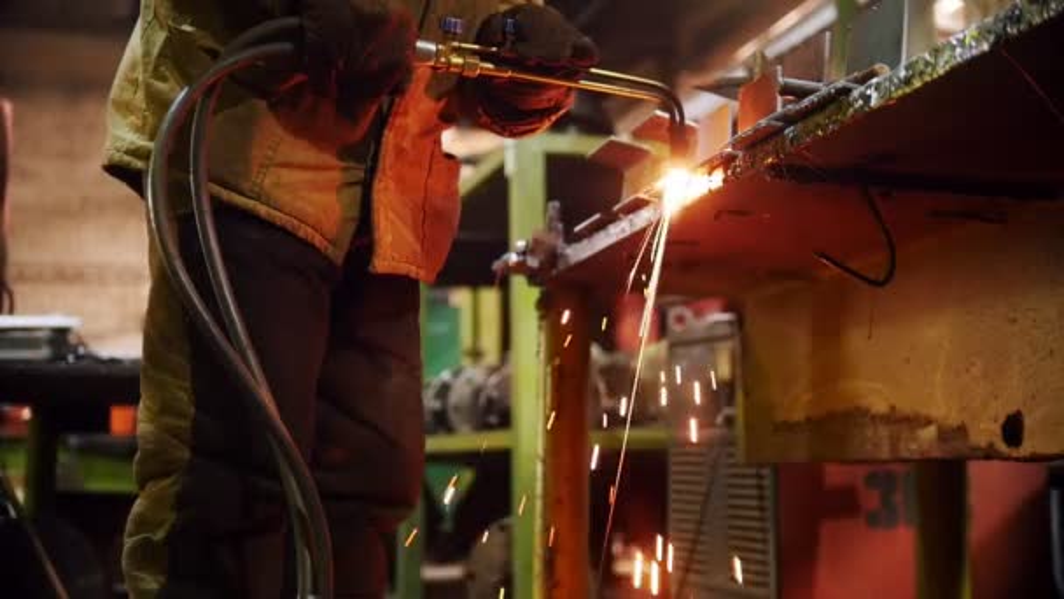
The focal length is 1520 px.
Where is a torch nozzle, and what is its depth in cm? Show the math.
Pixel: (590, 83)
Edge pixels: (415, 44), (681, 111)
Apparent size = √((681 − 415)² + (111 − 44)²) = 274 px
Physical size ≈ 38.0 cm
Distance = focal length × physical size / apparent size = 1520 × 38.0 / 274 = 210.8 cm
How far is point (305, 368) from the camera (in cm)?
209.9
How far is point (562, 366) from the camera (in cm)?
284.6
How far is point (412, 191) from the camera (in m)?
2.291
